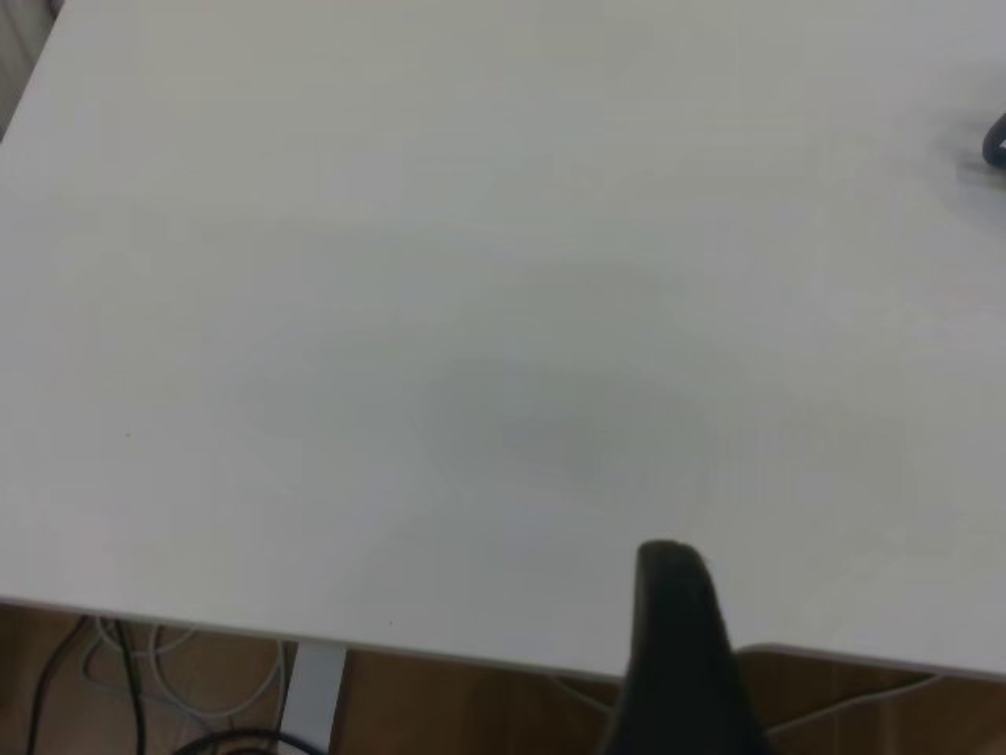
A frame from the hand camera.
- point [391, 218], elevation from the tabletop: 0 cm
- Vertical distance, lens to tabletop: 45 cm
